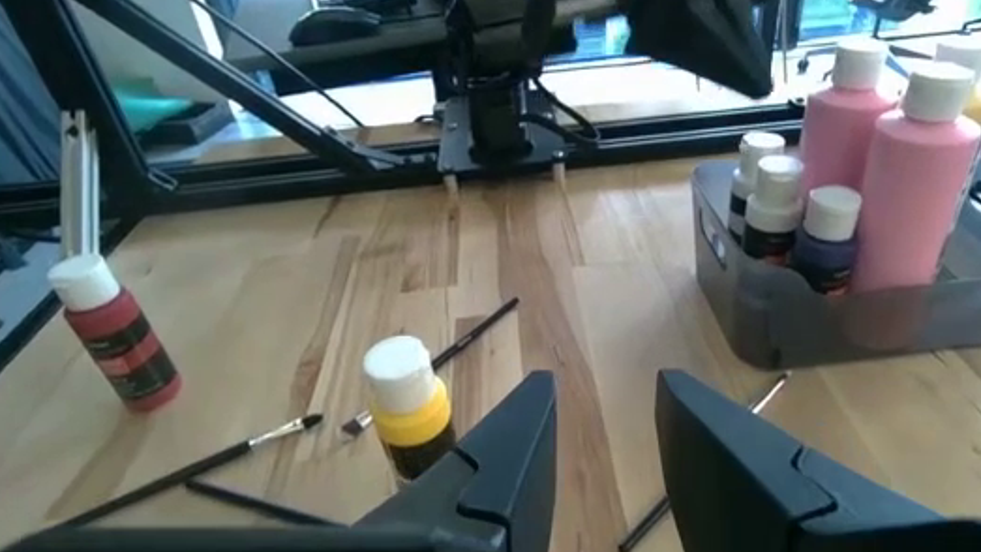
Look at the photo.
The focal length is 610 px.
<question>How far is the red bottle at (102,312) from my fingertips? Use a full sentence.</question>
<answer>Right now, the red bottle at (102,312) is 0.348 meters from the gripper tips.</answer>
<question>Is the white cap at (81,276) less than 0.2 meters from where the fingers end? Write 1 for yes and 0 for no.</question>
<answer>0</answer>
<question>quick check: the grey tray at (794,327) left or right of the tool tip
Use a full sentence.</question>
<answer>Relative to my fingers, the grey tray at (794,327) is on my right.</answer>
<question>Along the direction of approach, how far does the grey tray at (794,327) lie ahead of the tips? Use a full sentence.</question>
<answer>The fingertips would come level with the grey tray at (794,327) after a forward move of 0.221 meters.</answer>
